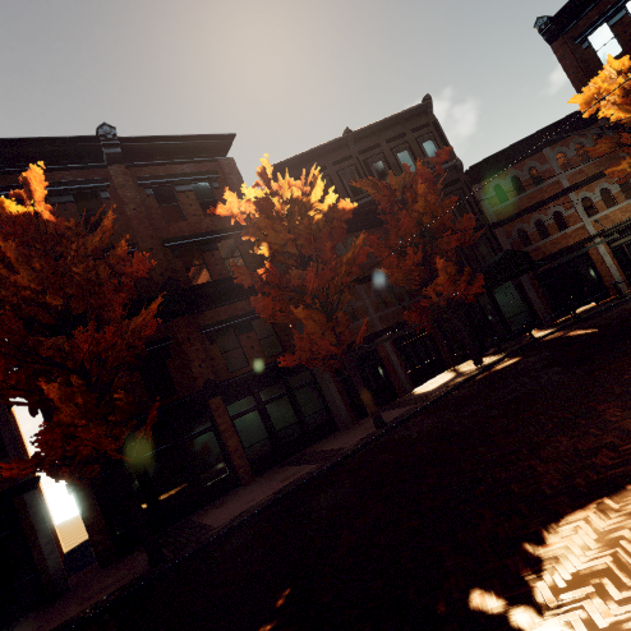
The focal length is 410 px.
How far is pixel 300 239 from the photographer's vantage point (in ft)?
46.3

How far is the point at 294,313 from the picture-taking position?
14938 mm

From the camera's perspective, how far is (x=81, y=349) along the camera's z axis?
9873 mm

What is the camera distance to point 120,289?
11342 mm

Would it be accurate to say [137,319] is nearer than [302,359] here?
Yes

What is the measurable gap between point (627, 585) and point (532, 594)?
32.5 inches

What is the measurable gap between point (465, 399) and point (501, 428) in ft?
15.4

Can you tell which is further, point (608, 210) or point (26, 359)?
point (608, 210)

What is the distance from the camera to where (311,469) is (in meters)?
13.1

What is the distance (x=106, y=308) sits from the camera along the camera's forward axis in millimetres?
9999

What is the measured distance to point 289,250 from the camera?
1473 cm

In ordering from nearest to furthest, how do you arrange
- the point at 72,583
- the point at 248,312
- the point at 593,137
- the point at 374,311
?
the point at 72,583, the point at 248,312, the point at 374,311, the point at 593,137

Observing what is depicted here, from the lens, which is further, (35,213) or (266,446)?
(266,446)

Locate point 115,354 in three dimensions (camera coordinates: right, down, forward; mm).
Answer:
(-5175, 1018, 10476)

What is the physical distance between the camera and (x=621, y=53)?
851 inches

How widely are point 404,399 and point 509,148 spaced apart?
15211 mm

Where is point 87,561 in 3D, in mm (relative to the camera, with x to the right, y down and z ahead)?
(-8928, 9631, 15573)

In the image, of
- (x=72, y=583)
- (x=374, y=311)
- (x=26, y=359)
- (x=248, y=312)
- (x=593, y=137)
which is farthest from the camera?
(x=593, y=137)

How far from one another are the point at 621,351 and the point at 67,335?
14.9m

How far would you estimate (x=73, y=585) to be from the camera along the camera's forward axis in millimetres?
11824

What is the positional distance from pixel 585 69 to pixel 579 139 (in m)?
3.99

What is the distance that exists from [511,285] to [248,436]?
1636 centimetres

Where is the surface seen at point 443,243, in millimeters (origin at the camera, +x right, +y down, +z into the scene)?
(5812, -3251, 18740)
